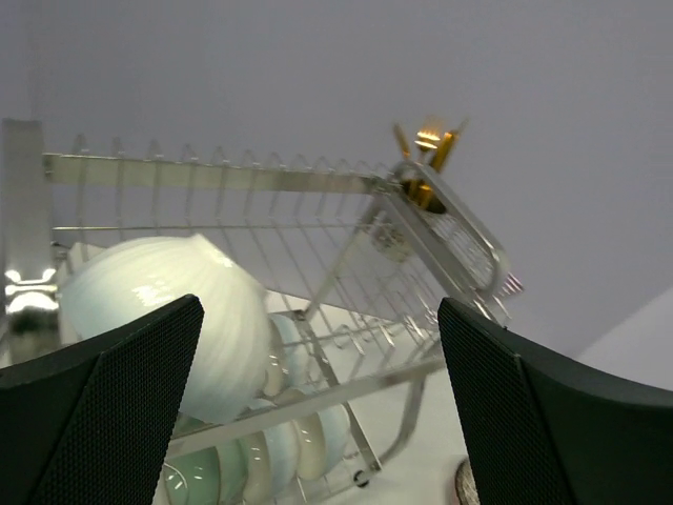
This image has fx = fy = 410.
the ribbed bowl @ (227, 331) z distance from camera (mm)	197
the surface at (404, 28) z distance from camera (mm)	514
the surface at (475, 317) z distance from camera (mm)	122
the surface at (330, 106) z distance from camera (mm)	575
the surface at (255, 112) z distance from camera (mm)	575
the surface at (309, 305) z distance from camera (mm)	694
